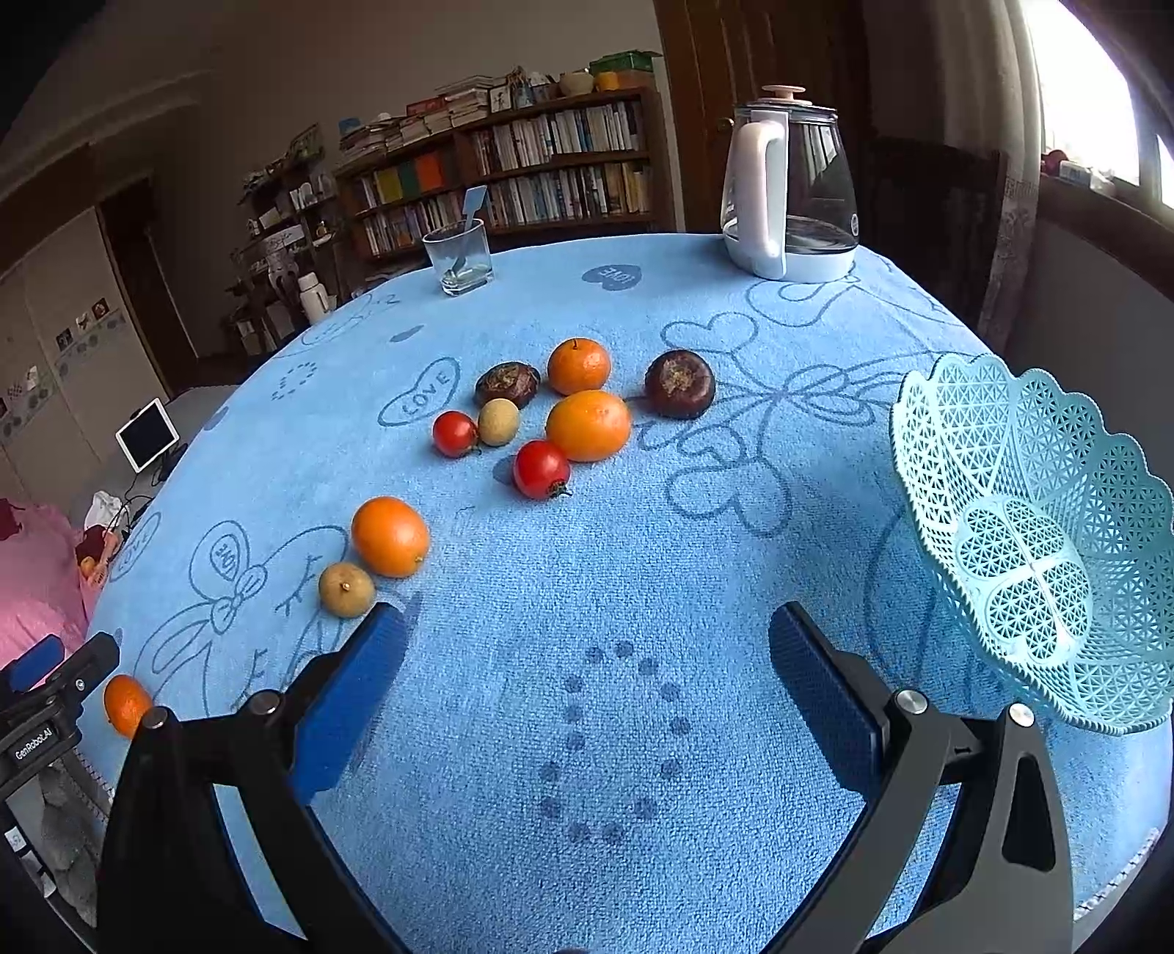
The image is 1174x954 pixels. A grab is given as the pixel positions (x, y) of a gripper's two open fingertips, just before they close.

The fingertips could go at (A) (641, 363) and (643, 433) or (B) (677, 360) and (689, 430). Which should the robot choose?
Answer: B

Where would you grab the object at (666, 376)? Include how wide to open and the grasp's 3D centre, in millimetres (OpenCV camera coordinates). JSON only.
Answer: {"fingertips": [[630, 393], [732, 393]], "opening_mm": 62, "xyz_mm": [59, -52, 258]}

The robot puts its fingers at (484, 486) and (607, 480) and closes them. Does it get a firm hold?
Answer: Yes

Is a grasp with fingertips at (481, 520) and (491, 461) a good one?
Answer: No

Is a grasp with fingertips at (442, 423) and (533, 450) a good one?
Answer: Yes

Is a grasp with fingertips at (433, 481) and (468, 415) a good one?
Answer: Yes

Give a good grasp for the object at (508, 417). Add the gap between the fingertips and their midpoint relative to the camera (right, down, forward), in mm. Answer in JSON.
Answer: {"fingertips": [[412, 454], [550, 420]], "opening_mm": 89, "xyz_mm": [-61, -26, 266]}

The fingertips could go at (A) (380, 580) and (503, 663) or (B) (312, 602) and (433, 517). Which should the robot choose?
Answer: B

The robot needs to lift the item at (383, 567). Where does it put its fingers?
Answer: [[309, 615], [441, 515]]

